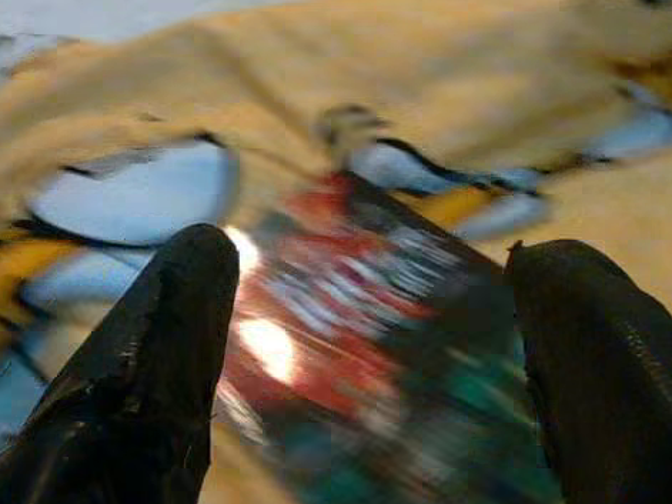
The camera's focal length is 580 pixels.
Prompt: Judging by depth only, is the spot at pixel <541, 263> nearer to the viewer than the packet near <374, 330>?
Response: yes

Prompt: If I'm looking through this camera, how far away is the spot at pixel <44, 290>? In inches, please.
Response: 11.1 in

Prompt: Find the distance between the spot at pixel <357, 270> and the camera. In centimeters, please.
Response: 28.6 cm

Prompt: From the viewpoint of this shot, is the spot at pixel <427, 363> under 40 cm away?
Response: yes

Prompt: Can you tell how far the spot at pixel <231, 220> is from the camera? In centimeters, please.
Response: 31.5 cm

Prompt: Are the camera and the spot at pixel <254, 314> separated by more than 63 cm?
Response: no

